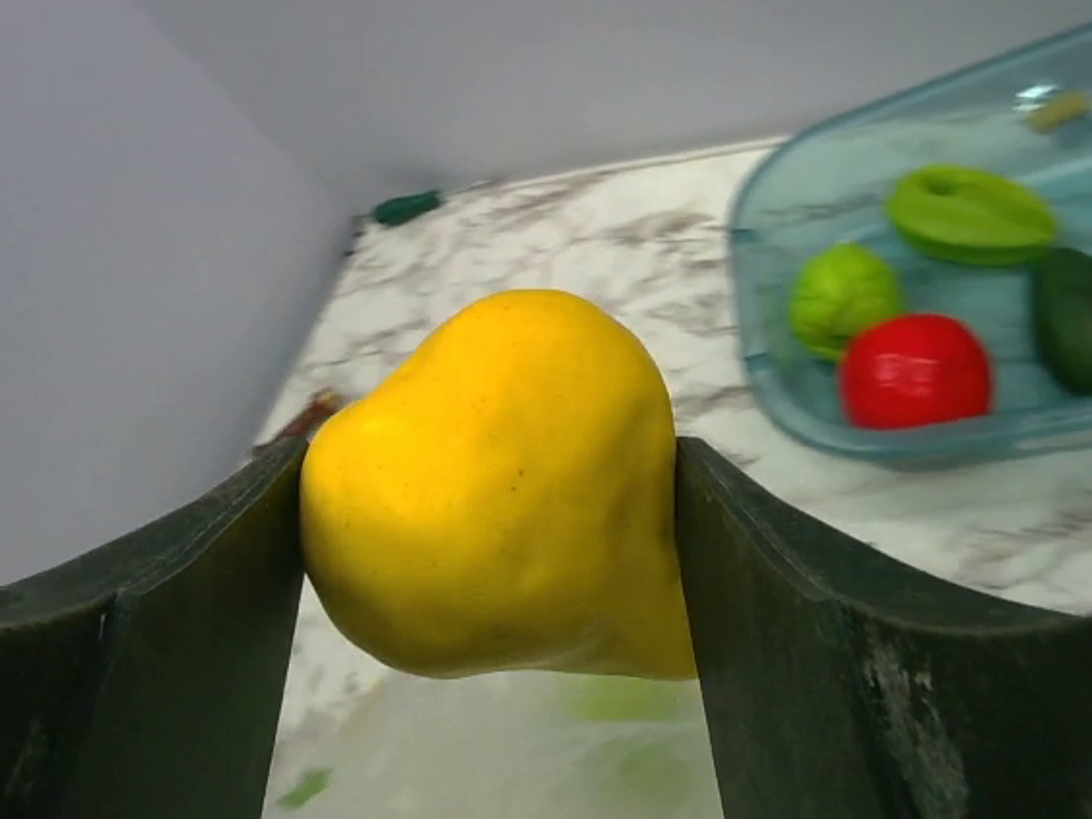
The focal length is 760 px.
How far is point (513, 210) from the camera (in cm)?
77.1
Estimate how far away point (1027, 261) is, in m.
0.453
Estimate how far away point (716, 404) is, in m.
0.525
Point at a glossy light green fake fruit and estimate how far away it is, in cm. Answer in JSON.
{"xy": [961, 216], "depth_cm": 45.7}
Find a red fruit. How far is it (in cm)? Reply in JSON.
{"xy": [918, 371], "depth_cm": 38.8}
